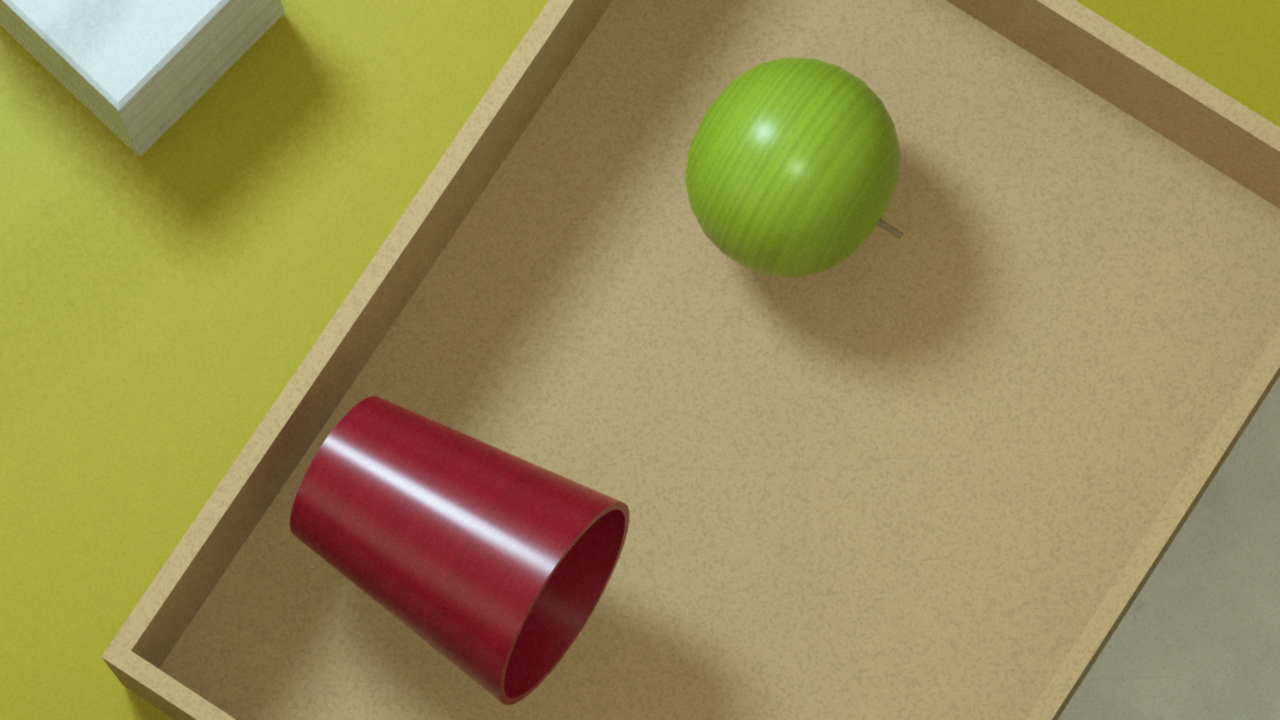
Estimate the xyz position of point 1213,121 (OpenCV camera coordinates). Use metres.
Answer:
(0.213, -0.088, 1.998)

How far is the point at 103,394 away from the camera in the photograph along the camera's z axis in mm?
2048

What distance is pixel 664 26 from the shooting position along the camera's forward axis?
6.788ft

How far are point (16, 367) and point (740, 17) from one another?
30.8 centimetres

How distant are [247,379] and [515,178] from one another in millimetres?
128

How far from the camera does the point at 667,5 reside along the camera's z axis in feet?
6.79

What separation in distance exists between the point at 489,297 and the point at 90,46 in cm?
18.1

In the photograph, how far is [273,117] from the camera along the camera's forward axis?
2069mm

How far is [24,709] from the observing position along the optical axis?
2.02 m

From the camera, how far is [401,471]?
6.367 ft

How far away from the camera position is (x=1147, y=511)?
2.03 meters

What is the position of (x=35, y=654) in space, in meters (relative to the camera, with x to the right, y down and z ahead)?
(-0.228, 0.111, 2.028)

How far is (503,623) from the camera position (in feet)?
6.29

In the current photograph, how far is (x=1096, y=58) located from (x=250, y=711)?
1.313 ft

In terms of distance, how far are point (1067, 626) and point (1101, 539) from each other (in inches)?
1.40

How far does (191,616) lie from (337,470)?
110 mm

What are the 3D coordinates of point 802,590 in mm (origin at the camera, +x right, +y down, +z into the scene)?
(61, 87, 2024)

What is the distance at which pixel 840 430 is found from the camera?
80.15 inches
